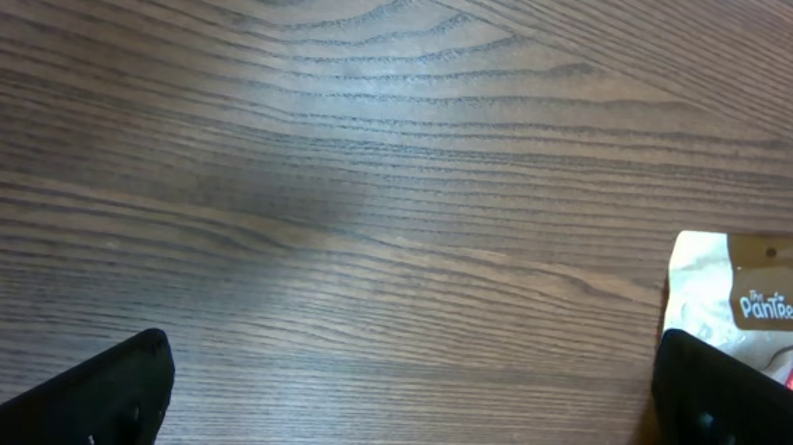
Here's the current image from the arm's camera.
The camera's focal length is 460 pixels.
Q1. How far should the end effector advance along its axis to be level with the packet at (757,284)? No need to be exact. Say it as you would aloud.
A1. one hundred ninety millimetres

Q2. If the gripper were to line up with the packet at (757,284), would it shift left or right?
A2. right

